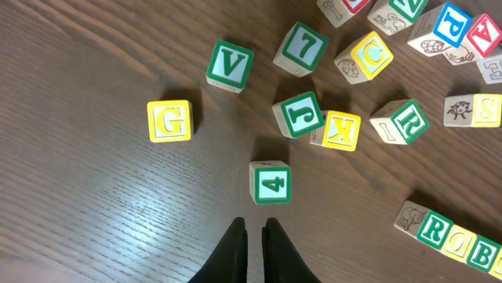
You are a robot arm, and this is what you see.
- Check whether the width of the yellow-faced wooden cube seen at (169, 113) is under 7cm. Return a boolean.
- true
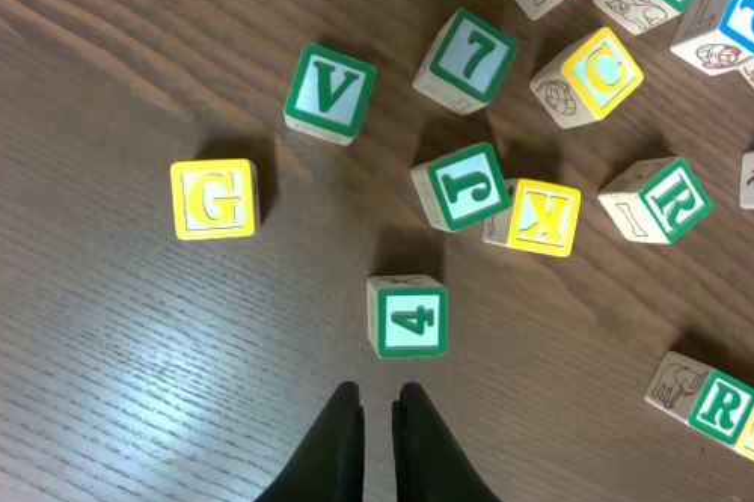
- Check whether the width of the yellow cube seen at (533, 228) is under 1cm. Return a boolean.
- false
